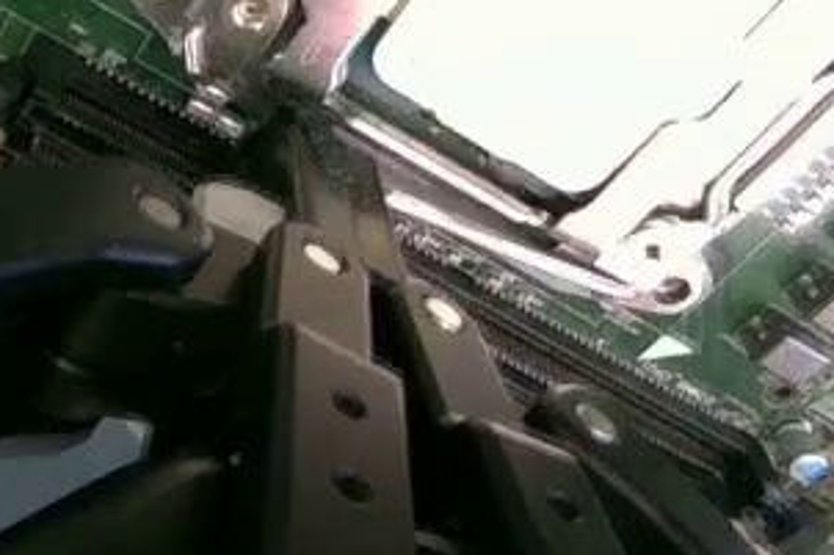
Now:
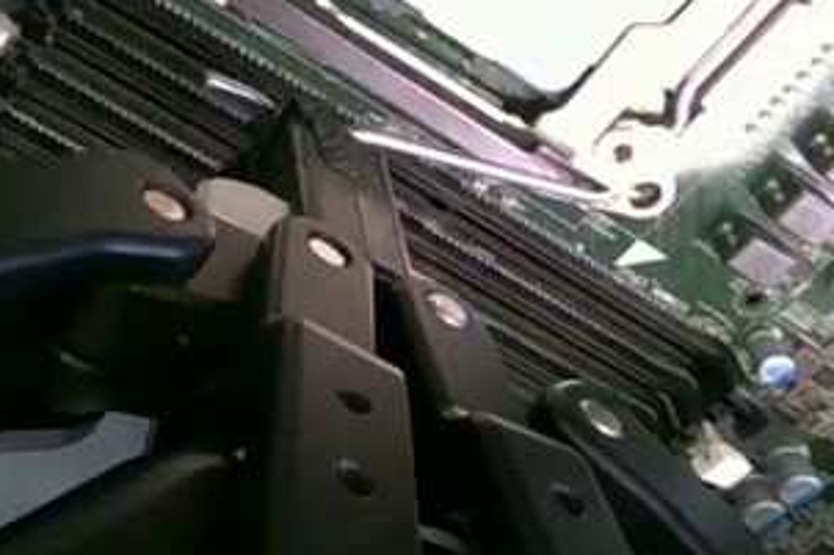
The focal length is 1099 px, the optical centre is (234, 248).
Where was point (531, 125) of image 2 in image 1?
[552, 225]
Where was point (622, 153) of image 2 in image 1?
[649, 252]
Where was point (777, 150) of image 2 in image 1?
[812, 244]
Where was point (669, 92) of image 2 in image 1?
[703, 187]
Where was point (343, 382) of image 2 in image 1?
on the gripper
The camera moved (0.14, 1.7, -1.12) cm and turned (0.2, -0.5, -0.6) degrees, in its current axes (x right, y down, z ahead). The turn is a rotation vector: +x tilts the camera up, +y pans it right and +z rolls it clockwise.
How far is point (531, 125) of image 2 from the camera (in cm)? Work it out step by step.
Match in image 1: (552, 225)
Lens distortion: small
With the camera's turn undone = (552, 225) rotated by (-0.2, 0.5, 0.6) degrees = (563, 232)
Disparity in y = 232 - 125 = 107 px
Pixels from centre = 232 - 248 = -16 px
Depth = (focal length * move down - pixels from centre * move ahead) / disparity = (1099 * 1.7 - (-16) * (-1.12)) / 107 = (1868.3 - 17.92) / 107 = 1850.38 / 107 = 17.3 cm
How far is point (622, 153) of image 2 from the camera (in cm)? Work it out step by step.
Match in image 1: (649, 252)
Lens distortion: small
With the camera's turn undone = (649, 252) rotated by (-0.2, 0.5, 0.6) degrees = (660, 260)
Disparity in y = 260 - 153 = 107 px
Pixels from centre = 260 - 248 = 12 px
Depth = (focal length * move down - pixels from centre * move ahead) / disparity = (1099 * 1.7 - 12 * (-1.12)) / 107 = (1868.3 - (-13.44)) / 107 = 1881.74 / 107 = 17.6 cm
